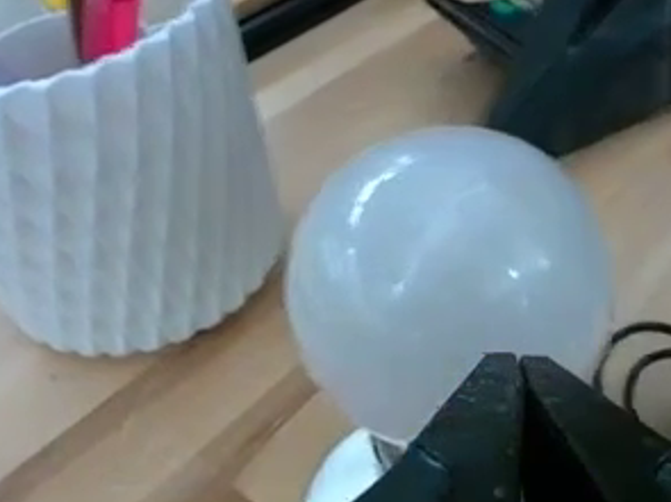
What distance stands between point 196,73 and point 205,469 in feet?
0.42

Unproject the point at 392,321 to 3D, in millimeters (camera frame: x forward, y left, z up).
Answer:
(122, -10, -12)

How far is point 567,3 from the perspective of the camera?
14.2 centimetres

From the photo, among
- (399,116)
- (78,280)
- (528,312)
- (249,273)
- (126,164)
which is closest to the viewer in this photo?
(528,312)

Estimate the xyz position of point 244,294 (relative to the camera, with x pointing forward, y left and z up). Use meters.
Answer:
(0.293, 0.034, -0.017)

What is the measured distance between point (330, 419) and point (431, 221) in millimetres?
152

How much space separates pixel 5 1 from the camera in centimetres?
28.6

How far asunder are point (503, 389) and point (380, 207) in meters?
0.05

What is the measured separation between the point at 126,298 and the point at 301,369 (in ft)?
0.22

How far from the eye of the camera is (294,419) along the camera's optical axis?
263 millimetres

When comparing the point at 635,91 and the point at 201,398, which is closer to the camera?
the point at 635,91

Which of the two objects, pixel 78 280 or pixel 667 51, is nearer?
pixel 667 51

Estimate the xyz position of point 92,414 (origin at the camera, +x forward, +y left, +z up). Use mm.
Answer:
(274, 85, -59)

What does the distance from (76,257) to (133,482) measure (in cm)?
7.6

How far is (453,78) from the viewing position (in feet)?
1.35

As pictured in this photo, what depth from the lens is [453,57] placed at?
1.407 ft

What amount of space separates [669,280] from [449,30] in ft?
0.75

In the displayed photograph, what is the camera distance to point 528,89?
140mm

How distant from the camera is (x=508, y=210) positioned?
0.12m

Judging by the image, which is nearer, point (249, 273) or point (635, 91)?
point (635, 91)

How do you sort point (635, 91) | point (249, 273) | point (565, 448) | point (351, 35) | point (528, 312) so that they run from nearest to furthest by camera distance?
point (565, 448) < point (528, 312) < point (635, 91) < point (249, 273) < point (351, 35)

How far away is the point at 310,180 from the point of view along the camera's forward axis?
0.36m

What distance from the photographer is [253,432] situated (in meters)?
0.26
